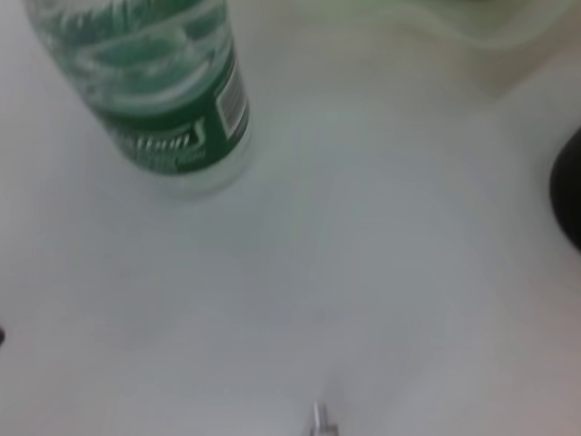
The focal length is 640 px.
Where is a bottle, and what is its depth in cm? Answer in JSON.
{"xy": [143, 44], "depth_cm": 18.7}
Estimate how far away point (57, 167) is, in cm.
29.6
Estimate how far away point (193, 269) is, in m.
0.28
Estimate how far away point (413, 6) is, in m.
0.31
